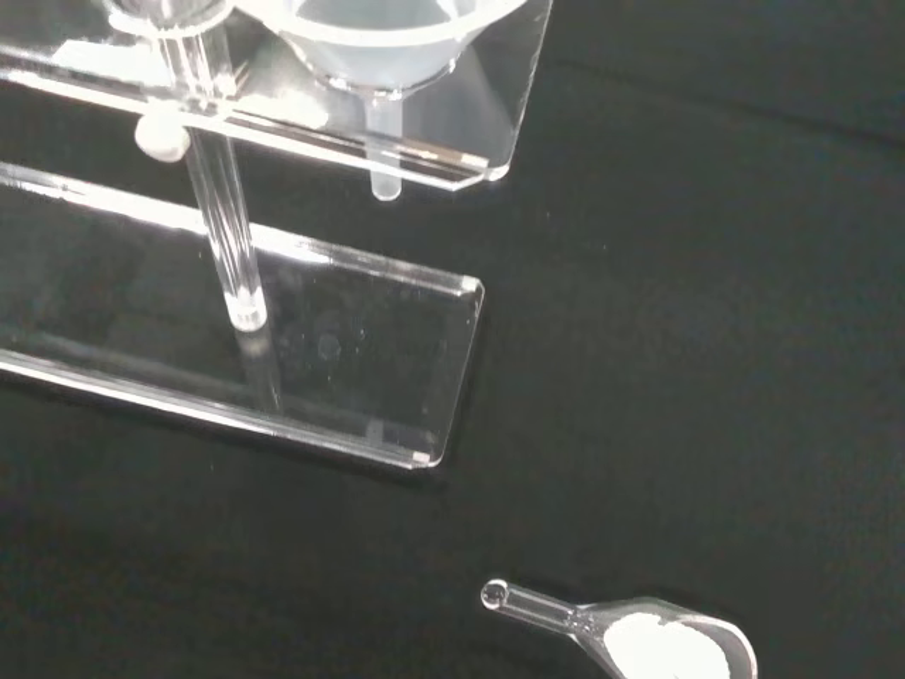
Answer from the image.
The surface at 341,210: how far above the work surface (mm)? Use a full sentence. The surface at 341,210 is 0mm above the work surface.
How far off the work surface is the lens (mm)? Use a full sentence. The lens's height over the work surface is 350mm.
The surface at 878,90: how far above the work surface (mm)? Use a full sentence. Relative to the work surface, the height of the surface at 878,90 is 0mm.
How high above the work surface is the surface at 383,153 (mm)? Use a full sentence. The surface at 383,153 is 180mm above the work surface.
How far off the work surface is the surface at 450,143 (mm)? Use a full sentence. Relative to the work surface, the height of the surface at 450,143 is 185mm.
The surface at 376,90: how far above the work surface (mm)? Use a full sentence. The surface at 376,90 is 190mm above the work surface.
